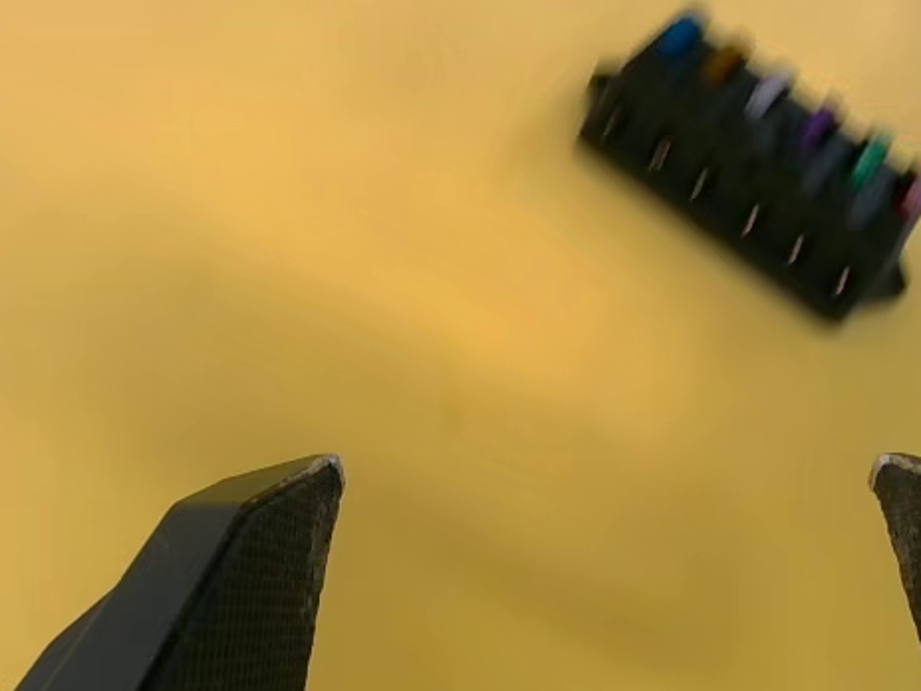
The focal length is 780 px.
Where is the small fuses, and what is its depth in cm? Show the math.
Location: (767, 124)
Edge pixels: (711, 233), (807, 102)
Size in the image = √((807 − 711)² + (233 − 102)²) = 162 px
True size ≈ 4.3 cm
Distance from the camera = focal length × true size ÷ size in the image = 780 × 4.3 ÷ 162 = 20.7 cm
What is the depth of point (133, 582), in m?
0.07
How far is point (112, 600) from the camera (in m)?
0.06
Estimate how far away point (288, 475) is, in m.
0.09
